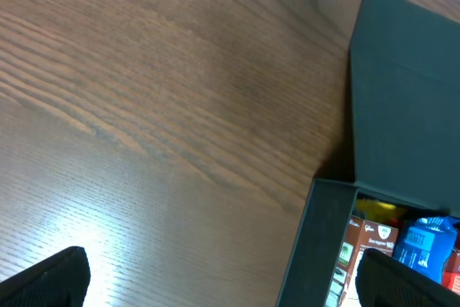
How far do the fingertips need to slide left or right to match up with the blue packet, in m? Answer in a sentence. The left/right displacement of the blue packet relative to the tool tip is 0.194 metres right.
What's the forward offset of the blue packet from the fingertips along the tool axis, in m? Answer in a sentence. For the fingertips to be even with the blue packet, the arm must advance 0.136 metres.
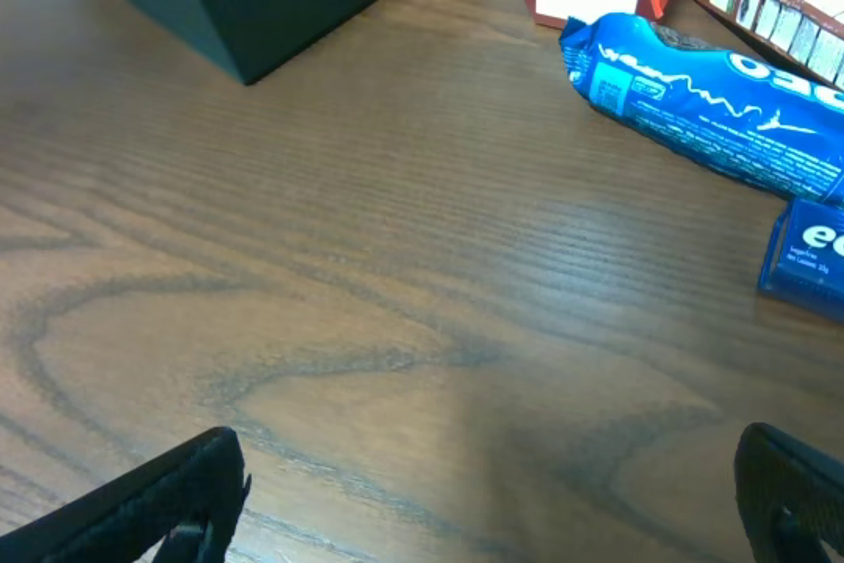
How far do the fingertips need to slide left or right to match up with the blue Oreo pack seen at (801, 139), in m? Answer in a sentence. The left/right displacement of the blue Oreo pack seen at (801, 139) relative to the tool tip is 0.124 metres right.
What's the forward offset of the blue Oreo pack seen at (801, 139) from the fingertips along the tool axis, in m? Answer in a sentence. For the fingertips to be even with the blue Oreo pack seen at (801, 139), the arm must advance 0.130 metres.
